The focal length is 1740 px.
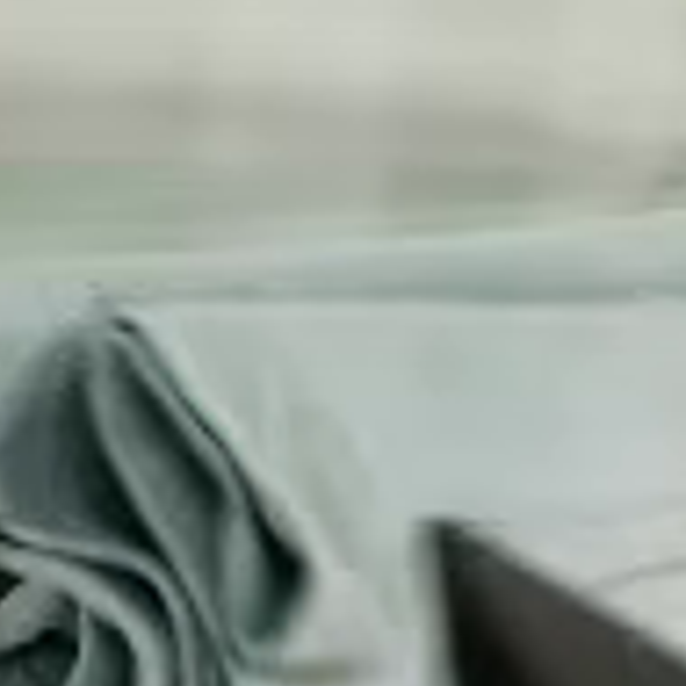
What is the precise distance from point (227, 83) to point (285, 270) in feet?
0.098

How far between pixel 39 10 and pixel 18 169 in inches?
0.74

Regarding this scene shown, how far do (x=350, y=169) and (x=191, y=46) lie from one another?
0.124 feet

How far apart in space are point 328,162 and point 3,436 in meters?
0.070

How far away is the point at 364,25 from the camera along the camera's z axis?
9.47 inches

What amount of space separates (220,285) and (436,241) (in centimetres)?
4.7

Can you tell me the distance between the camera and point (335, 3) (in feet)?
0.771

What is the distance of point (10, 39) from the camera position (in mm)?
196

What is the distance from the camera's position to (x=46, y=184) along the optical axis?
0.675 feet

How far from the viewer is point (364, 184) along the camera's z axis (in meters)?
0.250

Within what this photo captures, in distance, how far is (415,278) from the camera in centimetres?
26.3

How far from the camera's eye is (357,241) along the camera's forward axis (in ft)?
0.826

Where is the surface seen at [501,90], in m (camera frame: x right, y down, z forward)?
(0.024, -0.039, 0.268)

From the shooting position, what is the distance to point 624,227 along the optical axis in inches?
11.98

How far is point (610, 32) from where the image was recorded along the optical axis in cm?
28.6

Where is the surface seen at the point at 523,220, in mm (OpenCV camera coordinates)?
(29, -20, 282)

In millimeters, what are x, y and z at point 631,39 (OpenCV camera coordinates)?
(48, -50, 291)
